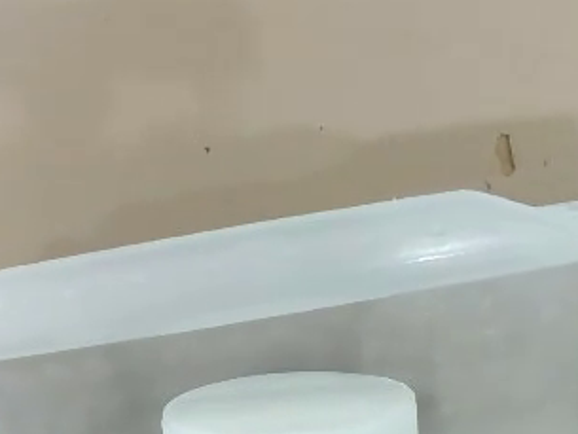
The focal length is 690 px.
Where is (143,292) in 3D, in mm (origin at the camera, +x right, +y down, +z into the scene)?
(-18, 9, 85)

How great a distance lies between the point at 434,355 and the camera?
6.55 inches

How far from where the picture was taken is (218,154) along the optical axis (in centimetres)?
15.9

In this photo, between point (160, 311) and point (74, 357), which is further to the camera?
point (74, 357)

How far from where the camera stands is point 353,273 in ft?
0.285

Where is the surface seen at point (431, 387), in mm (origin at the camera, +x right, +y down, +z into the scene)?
(36, 42, 167)

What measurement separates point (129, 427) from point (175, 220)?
0.054 m

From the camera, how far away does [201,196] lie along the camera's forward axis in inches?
6.28

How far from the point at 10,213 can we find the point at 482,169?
0.114 meters

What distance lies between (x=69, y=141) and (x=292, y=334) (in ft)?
0.232

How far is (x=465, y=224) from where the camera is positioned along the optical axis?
8.8 cm

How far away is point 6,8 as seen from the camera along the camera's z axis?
0.497ft

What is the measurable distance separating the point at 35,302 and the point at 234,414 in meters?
0.053

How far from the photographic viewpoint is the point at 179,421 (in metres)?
0.126

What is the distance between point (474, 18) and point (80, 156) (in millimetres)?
99

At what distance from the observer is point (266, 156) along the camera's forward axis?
15.9 cm

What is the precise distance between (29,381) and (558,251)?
0.131m

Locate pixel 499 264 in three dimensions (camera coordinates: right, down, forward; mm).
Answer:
(28, 6, 89)

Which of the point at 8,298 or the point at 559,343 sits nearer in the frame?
the point at 8,298

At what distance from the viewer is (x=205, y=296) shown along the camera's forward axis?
0.282 ft
